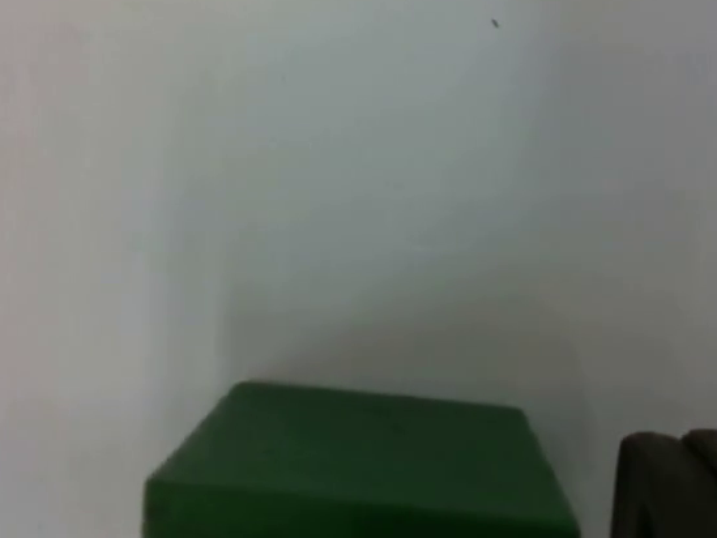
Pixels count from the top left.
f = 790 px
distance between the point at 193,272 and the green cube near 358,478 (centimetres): 6
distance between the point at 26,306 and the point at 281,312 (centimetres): 5
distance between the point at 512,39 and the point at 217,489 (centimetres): 9
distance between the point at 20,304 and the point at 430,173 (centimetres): 8
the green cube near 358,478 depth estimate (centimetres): 10
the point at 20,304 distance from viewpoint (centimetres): 15
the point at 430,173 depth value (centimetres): 14
